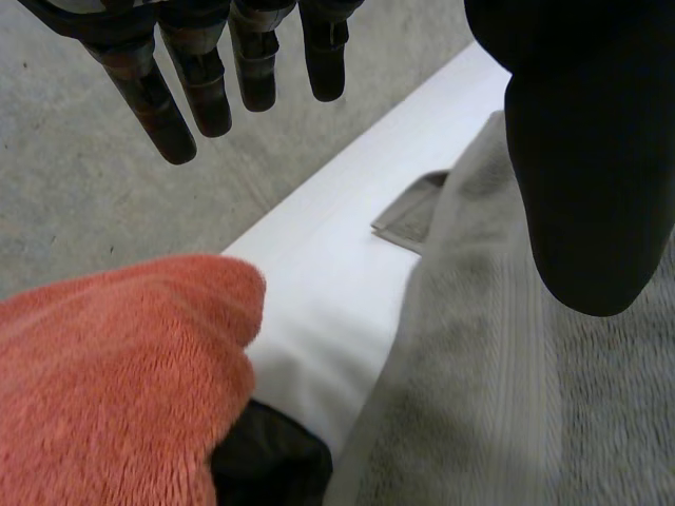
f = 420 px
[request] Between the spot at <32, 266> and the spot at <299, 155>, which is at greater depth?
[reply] The spot at <299, 155>
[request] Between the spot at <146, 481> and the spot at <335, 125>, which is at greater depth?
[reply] The spot at <335, 125>
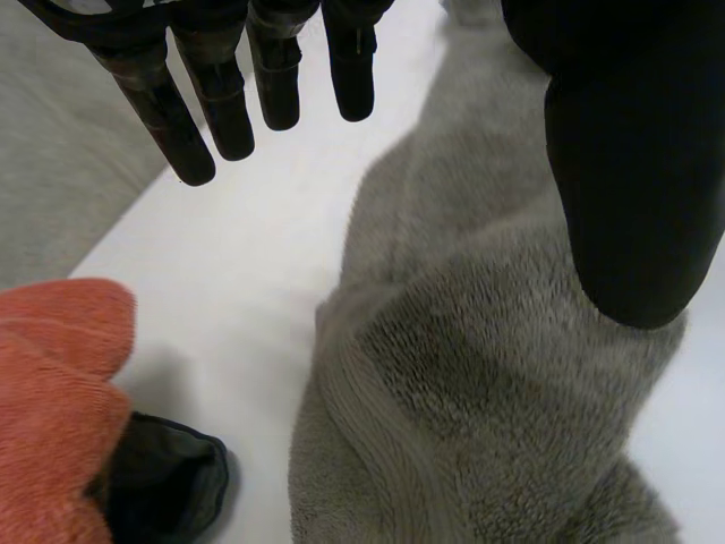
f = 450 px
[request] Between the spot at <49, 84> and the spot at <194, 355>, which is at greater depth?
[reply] The spot at <49, 84>
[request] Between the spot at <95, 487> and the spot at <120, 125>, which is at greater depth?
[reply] The spot at <120, 125>
